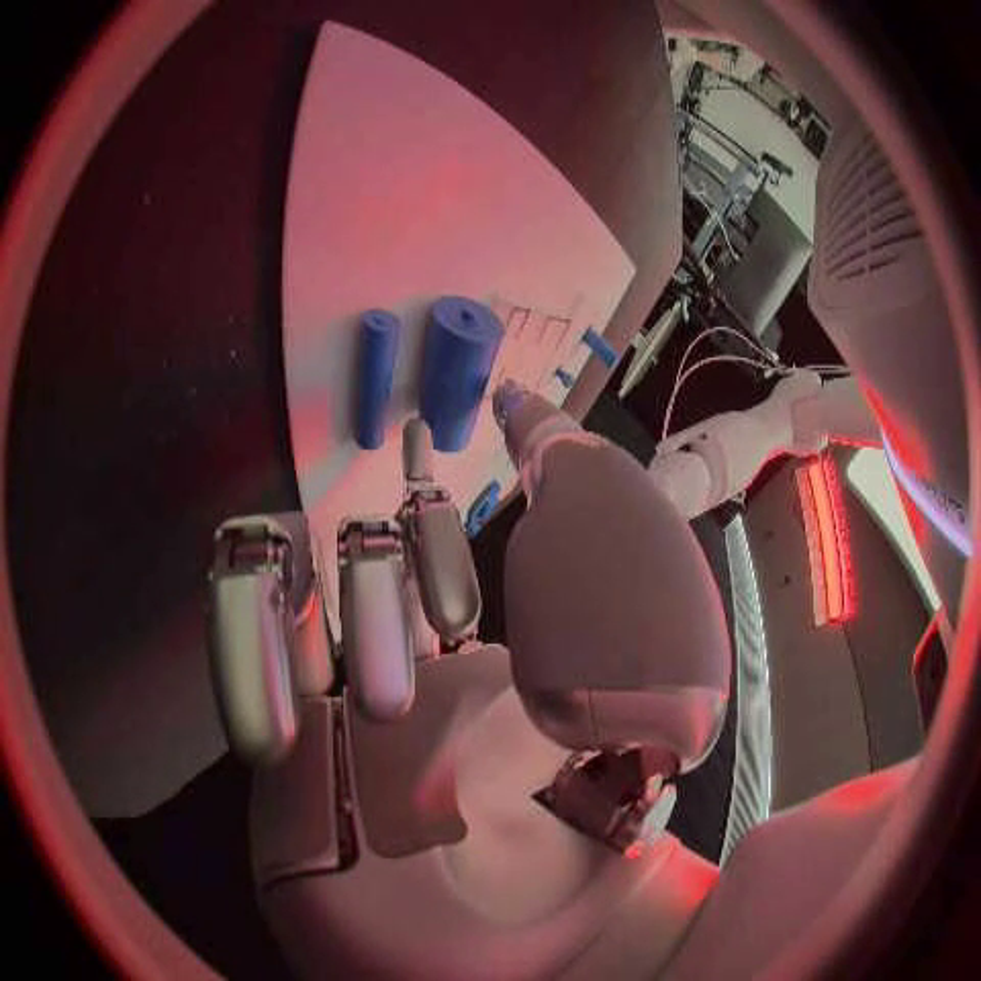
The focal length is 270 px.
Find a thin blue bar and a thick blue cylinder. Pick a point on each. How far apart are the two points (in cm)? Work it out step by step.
Thin blue bar: at (377, 372), depth ≈ 9.3 cm
Thick blue cylinder: at (458, 368), depth ≈ 10.7 cm
Gap in the image plane ≈ 3.0 cm
Depth gap = 10.7 - 9.3 = 1.4 cm
Total distance = sqrt(gap in the image plane^2 + depth gap^2) = sqrt(3.0^2 + 1.4^2) = 3.3 cm
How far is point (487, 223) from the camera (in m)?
0.10
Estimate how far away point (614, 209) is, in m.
0.15
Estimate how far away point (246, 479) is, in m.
0.09
